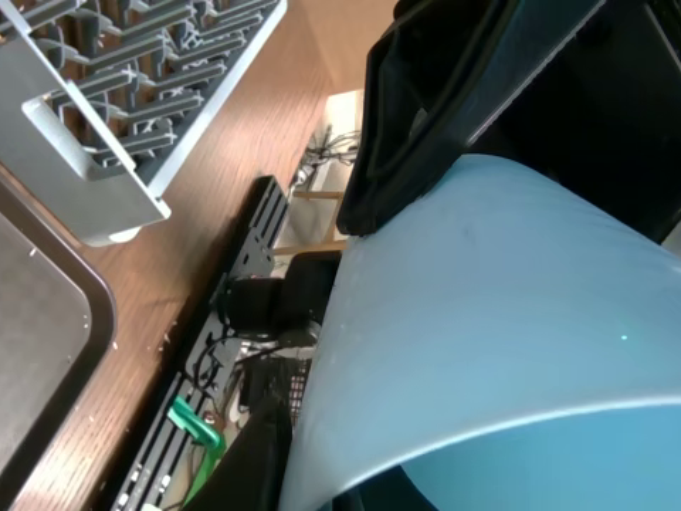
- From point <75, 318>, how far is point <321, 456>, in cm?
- Just about 35.9 cm.
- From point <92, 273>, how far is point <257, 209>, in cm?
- Just about 25.4 cm.
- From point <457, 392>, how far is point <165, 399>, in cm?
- Just about 41.4 cm.
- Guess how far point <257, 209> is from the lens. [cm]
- It's 58.2 cm away.
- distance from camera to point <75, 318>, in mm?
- Roughly 356 mm from the viewpoint.
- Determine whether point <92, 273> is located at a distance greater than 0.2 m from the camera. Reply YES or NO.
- YES
